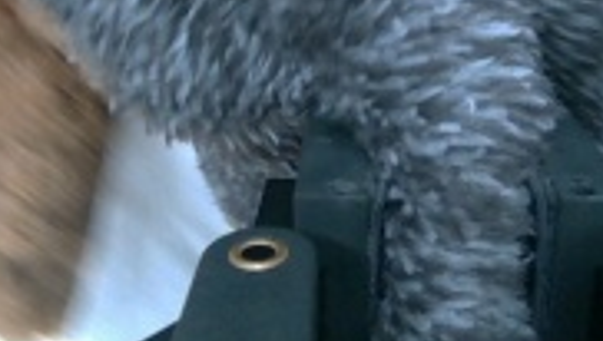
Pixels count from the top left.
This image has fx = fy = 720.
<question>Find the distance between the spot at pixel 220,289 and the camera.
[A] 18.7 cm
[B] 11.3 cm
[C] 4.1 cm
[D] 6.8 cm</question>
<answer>D</answer>
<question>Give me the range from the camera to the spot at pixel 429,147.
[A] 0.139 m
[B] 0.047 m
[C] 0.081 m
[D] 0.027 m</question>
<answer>C</answer>
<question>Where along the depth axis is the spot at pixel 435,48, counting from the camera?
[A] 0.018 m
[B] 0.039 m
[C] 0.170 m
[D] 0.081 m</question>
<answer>D</answer>
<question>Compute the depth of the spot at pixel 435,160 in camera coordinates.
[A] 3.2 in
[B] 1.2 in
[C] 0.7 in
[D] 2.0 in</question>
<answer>A</answer>
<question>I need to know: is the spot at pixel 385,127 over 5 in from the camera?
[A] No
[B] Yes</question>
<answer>A</answer>
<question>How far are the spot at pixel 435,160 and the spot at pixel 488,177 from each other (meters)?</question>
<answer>0.006 m</answer>
